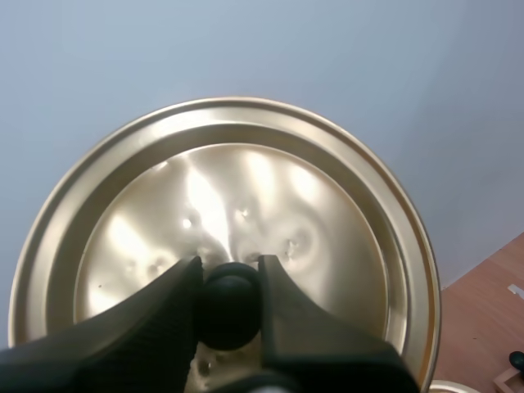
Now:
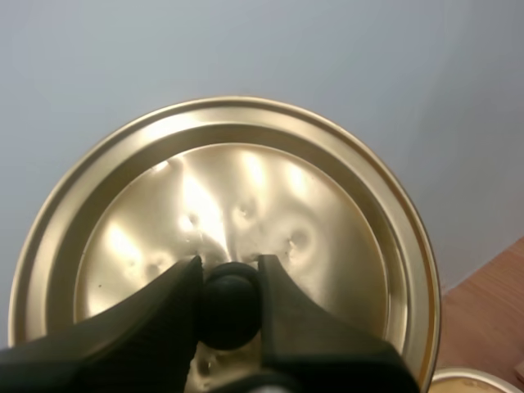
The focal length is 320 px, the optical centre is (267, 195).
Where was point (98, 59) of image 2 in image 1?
[72, 46]
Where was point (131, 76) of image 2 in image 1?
[108, 66]
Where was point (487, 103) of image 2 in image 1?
[476, 113]
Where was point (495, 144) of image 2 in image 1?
[482, 154]
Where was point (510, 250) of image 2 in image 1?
[492, 260]
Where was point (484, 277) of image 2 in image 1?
[466, 287]
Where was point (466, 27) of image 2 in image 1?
[458, 35]
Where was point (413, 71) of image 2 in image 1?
[404, 77]
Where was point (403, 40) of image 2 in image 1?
[395, 44]
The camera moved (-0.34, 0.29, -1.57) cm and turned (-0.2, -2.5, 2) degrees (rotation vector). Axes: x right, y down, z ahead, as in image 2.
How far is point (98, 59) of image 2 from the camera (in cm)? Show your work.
Match in image 1: (72, 46)
Lens distortion: small
Without the rotation = (72, 46) rotated by (0.2, 2.5, -2) degrees = (85, 55)
Disparity in x = 85 − 98 = -13 px
Pixels from centre = 85 − 267 = -182 px
Depth = (focal length × move right − pixels from centre × move ahead) / disparity = (320 × (-0.34) − (-182) × (-1.57)) / (-13) = (-108.8 − 285.74) / (-13) = -394.54 / (-13) = 30.3 cm
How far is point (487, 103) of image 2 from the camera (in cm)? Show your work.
Match in image 1: (476, 113)
Lens distortion: small
Without the rotation = (476, 113) rotated by (0.2, 2.5, -2) degrees = (494, 102)
Disparity in x = 494 − 487 = 7 px, too small to triangulate
Depth ≈ 43.1 cm
